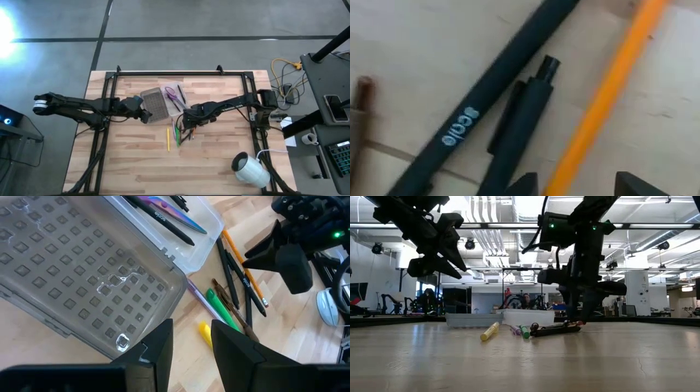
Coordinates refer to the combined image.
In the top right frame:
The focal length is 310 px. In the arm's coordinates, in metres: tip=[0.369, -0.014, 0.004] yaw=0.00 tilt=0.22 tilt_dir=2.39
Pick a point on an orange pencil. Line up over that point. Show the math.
Orange pencil: pixel (617, 81)
Spot straight below the gripper: (587, 175)
Offset right in the picture ≈ 0.010 m
Offset up in the picture ≈ 0.037 m
Picture right, in the arm's axes = (cos(yaw), sin(yaw)) = (cos(0.00), sin(0.00)) = (1.000, 0.000)
Picture up, in the arm's axes = (-sin(yaw), cos(yaw)) = (0.000, 1.000)
Move = offset right × picture right + offset up × picture up = 0.010 × (1.000, 0.000) + 0.037 × (0.000, 1.000) = (0.010, 0.037) m
Goal = tip + move = (0.369, -0.014) + (0.010, 0.037) = (0.379, 0.023) m
Distance to move = √(0.010² + 0.037²) = 0.038 m
Lined up before moving (within 0.02 m)? 0.038 ≥ 0.02, so no
